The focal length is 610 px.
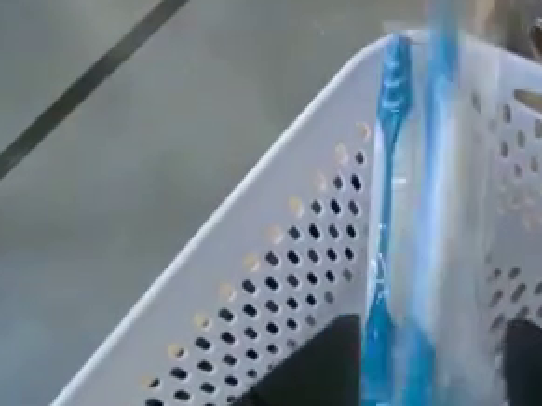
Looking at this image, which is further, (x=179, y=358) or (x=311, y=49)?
(x=311, y=49)

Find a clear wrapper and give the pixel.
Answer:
[405, 265]

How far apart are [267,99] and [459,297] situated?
132.5 centimetres

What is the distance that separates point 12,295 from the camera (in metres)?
1.444

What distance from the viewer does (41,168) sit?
5.265 ft

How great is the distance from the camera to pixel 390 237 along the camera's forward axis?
165mm

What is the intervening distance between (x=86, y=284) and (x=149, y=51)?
64.4 centimetres

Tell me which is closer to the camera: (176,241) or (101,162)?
(176,241)

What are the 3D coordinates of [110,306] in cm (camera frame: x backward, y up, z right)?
(-133.5, -22.1, -33.0)

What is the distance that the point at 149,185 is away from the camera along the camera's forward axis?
1457 mm

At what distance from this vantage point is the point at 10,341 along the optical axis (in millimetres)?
1384

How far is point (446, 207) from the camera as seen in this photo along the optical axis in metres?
0.157

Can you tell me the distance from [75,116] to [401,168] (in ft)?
5.215

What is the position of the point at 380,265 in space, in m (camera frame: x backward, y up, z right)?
(-0.165, -0.017, 0.031)

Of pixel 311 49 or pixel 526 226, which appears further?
pixel 311 49

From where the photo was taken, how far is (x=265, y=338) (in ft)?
0.612

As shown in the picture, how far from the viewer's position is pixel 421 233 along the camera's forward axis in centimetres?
16.0
